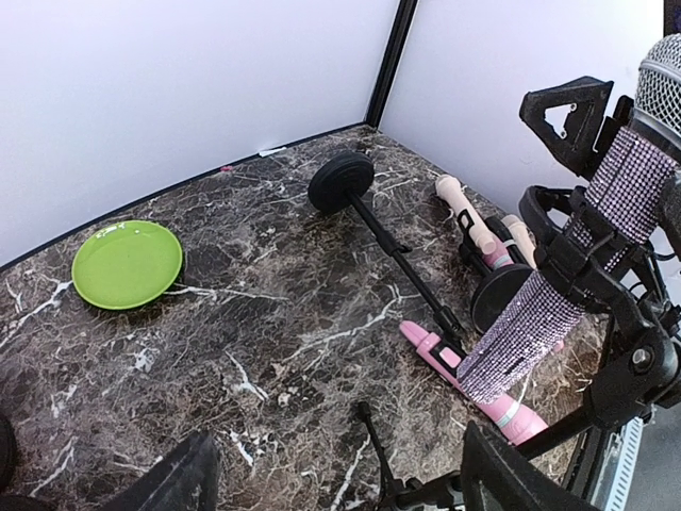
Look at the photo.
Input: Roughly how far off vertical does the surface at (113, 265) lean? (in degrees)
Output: 83°
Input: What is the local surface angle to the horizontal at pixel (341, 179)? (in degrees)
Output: 88°
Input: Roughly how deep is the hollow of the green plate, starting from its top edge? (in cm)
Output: 1.4 centimetres
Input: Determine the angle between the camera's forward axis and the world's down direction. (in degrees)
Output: 46°
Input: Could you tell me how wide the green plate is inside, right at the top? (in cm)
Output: 13.4 centimetres
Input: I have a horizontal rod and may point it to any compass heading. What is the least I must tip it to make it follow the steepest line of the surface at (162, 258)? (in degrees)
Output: 15°
